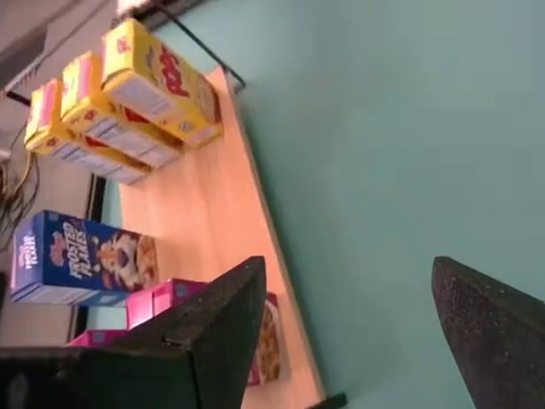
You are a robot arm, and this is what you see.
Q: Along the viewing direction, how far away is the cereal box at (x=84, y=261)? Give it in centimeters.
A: 33.3 centimetres.
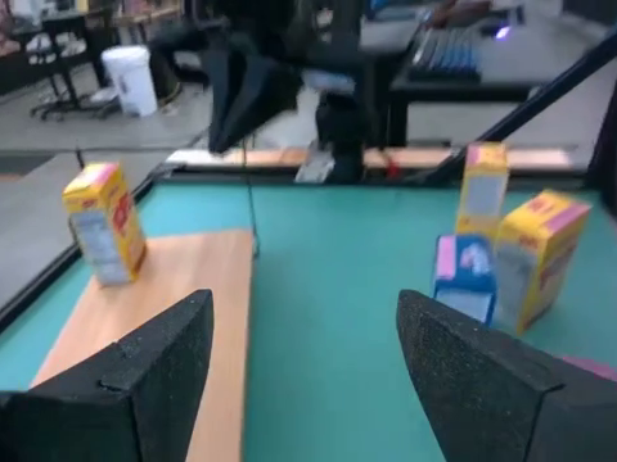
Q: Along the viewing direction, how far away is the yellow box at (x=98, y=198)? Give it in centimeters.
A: 41.9 centimetres.
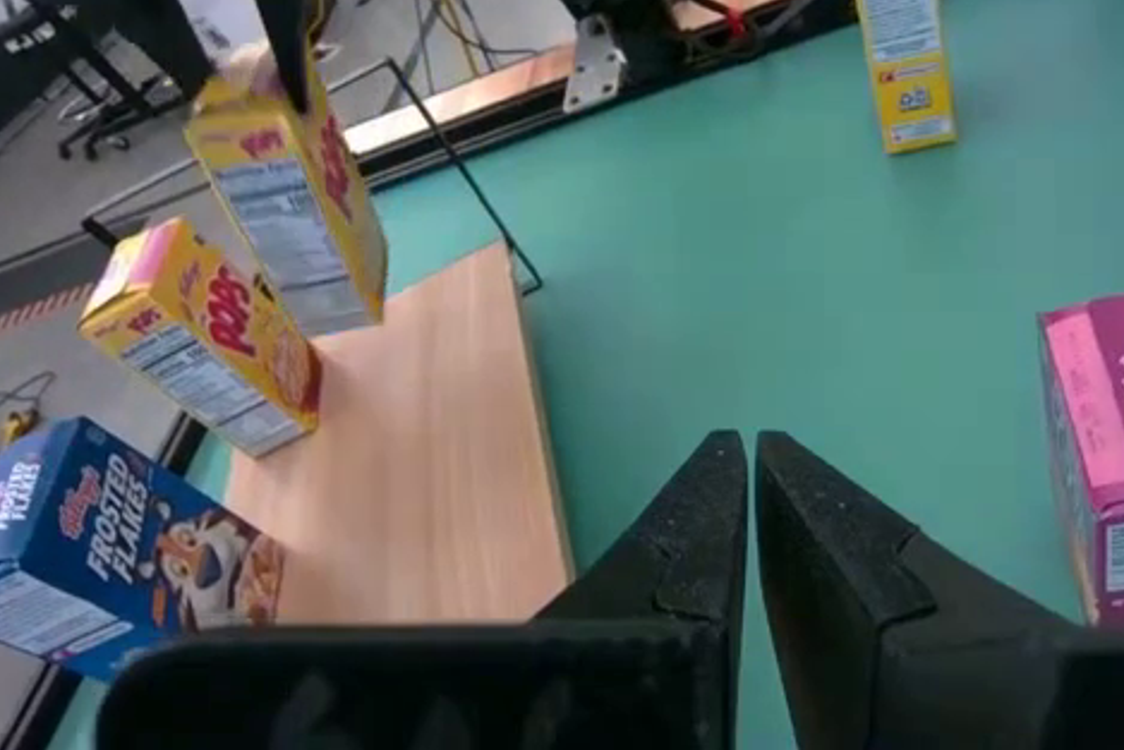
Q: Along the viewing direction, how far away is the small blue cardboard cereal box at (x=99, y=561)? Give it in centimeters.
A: 28.9 centimetres.
